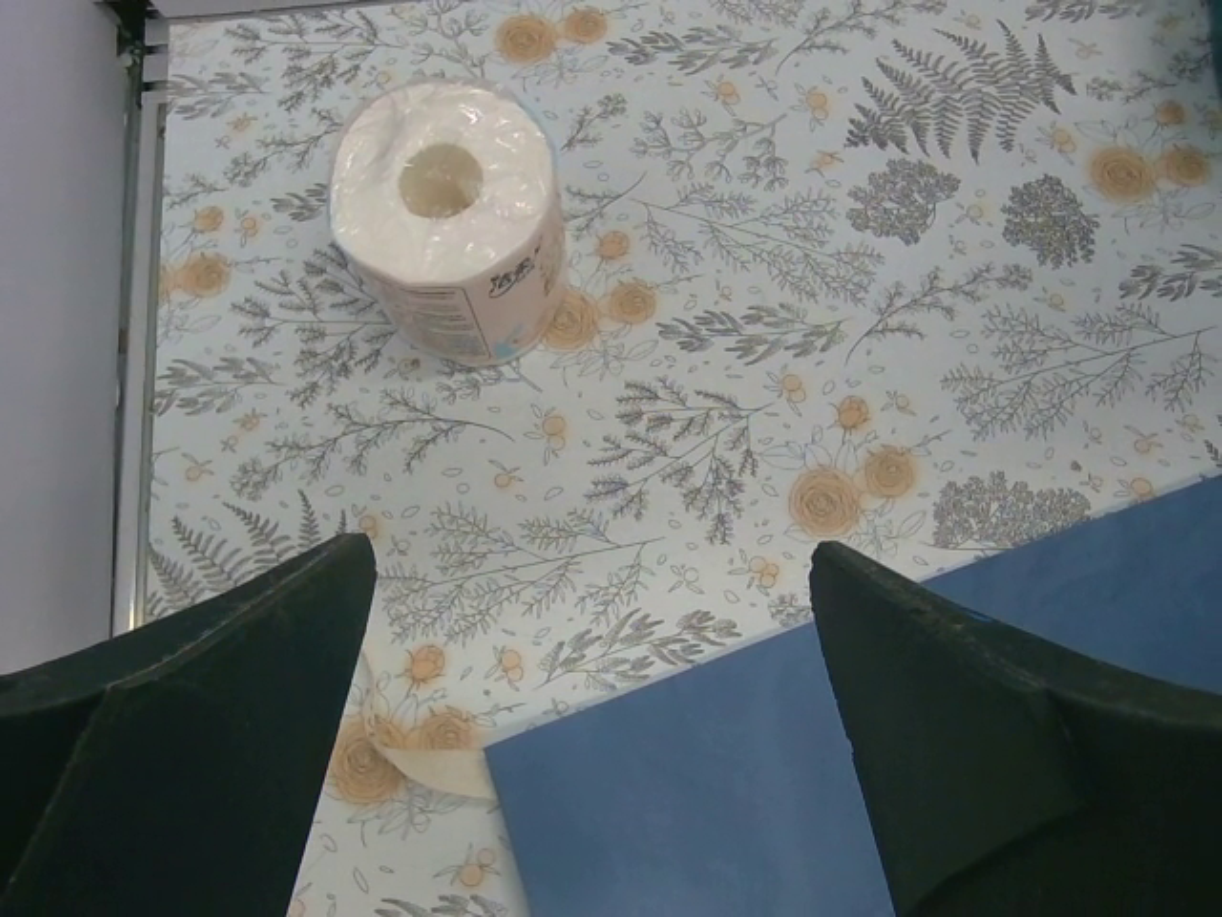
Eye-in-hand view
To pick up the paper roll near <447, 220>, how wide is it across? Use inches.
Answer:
4.2 in
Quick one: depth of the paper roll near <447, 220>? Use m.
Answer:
0.341 m
